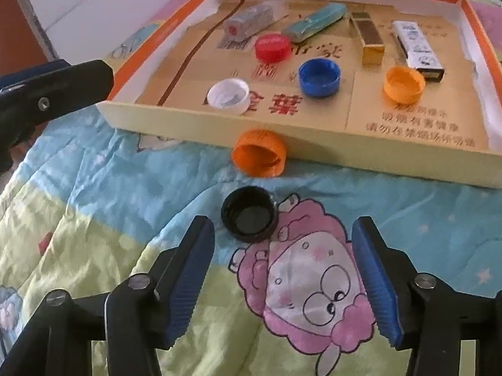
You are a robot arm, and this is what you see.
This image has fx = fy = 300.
Q: Which side of the photo is the gold box at (372, 37) on, left or right? Answer in JSON.
A: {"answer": "right"}
Q: To tow the gold box at (372, 37) further from the centre of the photo, which side of it should the rope be tied to, left or right? Answer in JSON.
A: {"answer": "right"}
